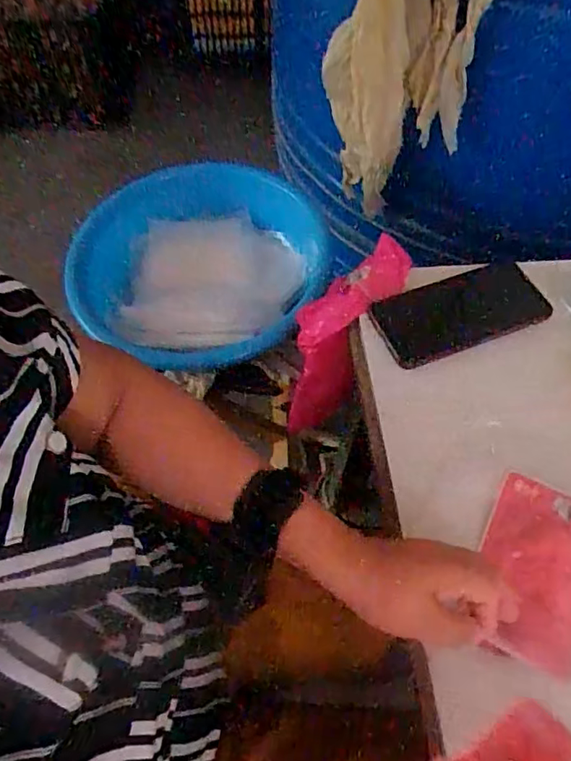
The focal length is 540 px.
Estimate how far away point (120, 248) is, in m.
0.712
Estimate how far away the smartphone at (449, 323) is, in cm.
51.4
